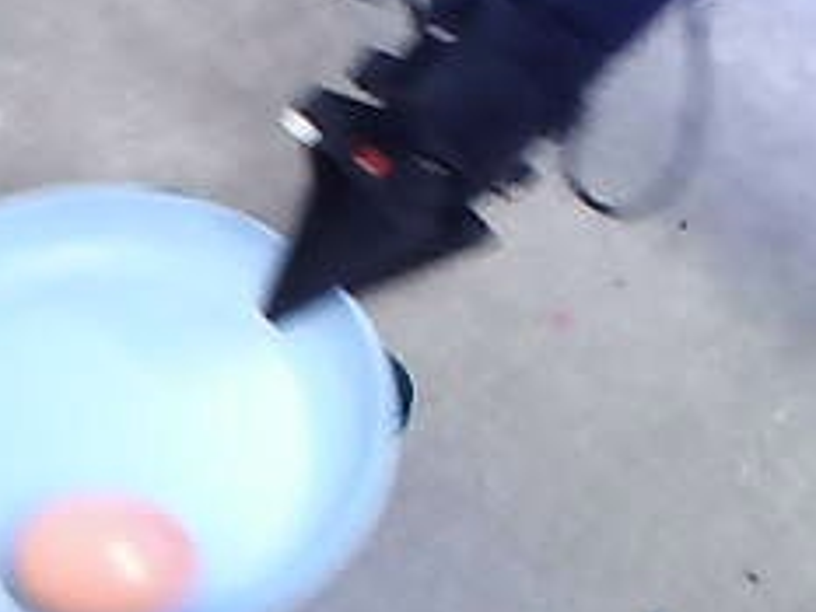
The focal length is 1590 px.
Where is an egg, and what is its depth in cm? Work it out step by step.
Position in the image: (103, 561)
Endpoints: (12, 564), (197, 564)
Apparent span = 197 - 12 = 185 px
Real span ≈ 6.4 cm
Distance from the camera = focal length × real span / apparent span = 1590 × 6.4 / 185 = 55.0 cm
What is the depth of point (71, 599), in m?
0.536
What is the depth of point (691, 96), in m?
0.802
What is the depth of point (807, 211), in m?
0.745
